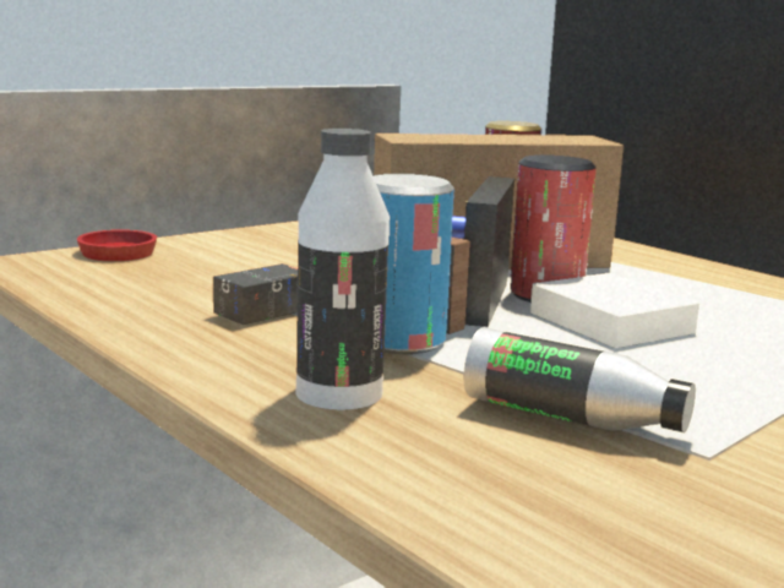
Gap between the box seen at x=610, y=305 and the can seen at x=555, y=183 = 0.4 centimetres
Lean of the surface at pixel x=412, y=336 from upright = 0 deg
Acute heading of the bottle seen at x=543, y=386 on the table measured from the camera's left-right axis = 30 deg
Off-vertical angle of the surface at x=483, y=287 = 0 deg
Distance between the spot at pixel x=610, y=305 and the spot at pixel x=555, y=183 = 12.1 centimetres
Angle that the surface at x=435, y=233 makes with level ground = 90 deg
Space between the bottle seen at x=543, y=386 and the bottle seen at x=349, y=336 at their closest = 5.3 centimetres
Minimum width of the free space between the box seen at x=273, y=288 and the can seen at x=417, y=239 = 7.2 centimetres
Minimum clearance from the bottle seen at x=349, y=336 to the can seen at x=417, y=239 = 5.0 centimetres
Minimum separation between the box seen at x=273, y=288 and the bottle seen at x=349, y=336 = 12.5 centimetres
